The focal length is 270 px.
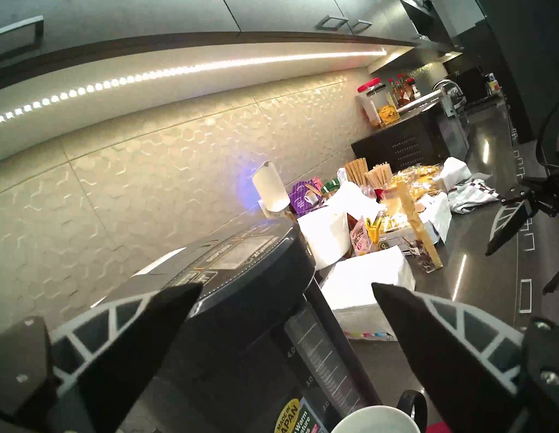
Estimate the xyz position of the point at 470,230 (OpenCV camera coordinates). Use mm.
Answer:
(496, 36, 639)

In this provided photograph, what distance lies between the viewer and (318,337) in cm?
26.5

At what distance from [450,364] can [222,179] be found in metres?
0.746

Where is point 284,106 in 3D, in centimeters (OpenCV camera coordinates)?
(1.9, -42.2, 100.1)

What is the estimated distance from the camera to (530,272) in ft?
1.346

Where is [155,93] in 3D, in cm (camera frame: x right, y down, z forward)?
(-28.9, -28.7, 58.9)

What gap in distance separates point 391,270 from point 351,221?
0.749ft

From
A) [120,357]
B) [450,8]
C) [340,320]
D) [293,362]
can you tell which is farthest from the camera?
[450,8]

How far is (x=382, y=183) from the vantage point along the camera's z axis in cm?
104.2

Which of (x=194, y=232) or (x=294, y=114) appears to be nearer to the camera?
(x=194, y=232)

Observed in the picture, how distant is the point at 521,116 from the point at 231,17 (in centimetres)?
414.8

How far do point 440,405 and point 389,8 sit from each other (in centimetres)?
150.6

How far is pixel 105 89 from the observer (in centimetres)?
44.0

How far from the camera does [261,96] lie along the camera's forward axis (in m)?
0.932

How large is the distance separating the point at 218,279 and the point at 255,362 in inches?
3.78

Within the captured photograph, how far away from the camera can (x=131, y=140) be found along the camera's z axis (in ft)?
2.042

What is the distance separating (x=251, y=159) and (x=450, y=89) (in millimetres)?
1291

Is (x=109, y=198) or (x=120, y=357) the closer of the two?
(x=120, y=357)

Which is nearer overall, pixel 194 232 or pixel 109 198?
pixel 109 198

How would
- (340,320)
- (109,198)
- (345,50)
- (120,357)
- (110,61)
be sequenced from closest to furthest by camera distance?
(120,357) → (110,61) → (340,320) → (109,198) → (345,50)

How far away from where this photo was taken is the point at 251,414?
19.2 cm

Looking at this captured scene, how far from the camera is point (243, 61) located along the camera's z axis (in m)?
0.650

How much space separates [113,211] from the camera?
570mm
